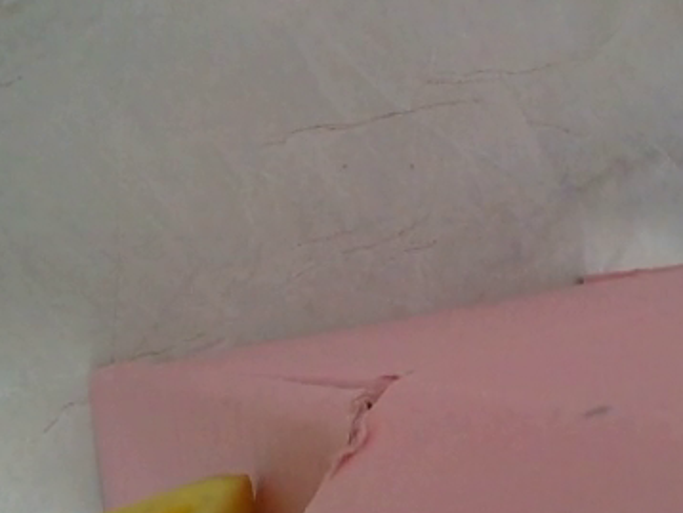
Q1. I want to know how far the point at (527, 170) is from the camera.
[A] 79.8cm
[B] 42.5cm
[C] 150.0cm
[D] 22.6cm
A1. D

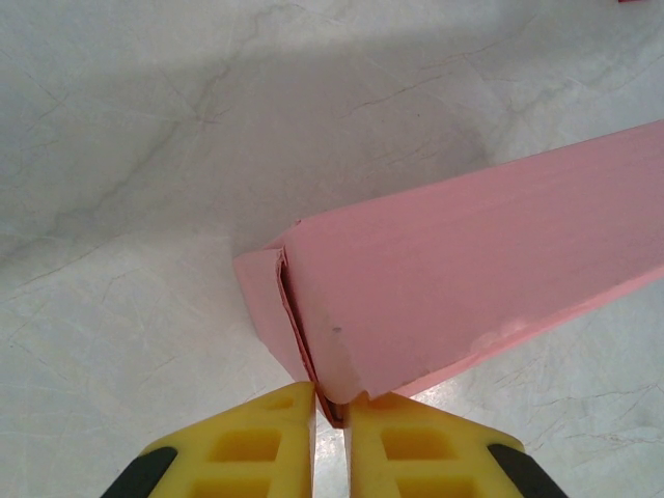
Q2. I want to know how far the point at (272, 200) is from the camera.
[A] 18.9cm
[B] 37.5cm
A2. A

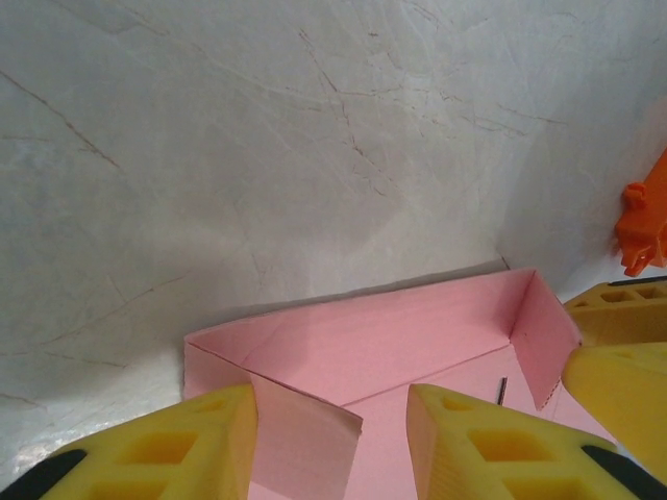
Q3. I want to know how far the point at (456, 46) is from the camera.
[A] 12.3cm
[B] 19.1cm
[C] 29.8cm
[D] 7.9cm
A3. A

